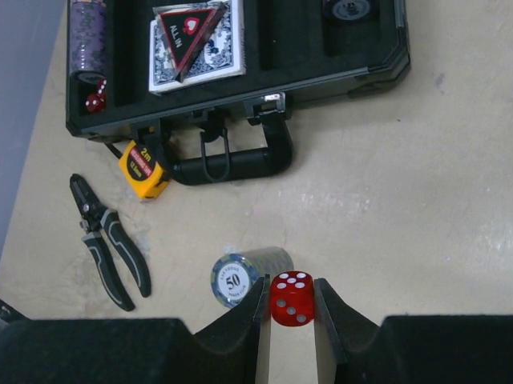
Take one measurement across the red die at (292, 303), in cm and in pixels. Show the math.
True size ≈ 2.2 cm
Opposite edges: (292, 271), (292, 326)
Apparent size = 326 - 271 = 55 px
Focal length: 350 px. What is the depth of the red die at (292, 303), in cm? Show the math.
Depth = focal length × true size / apparent size = 350 × 2.2 / 55 = 14.0 cm
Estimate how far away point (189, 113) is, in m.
0.29
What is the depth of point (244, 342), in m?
0.04
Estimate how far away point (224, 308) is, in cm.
32.9
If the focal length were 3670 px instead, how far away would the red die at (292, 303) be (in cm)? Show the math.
Depth = focal length × true size / apparent size = 3670 × 2.2 / 55 = 146.8 cm
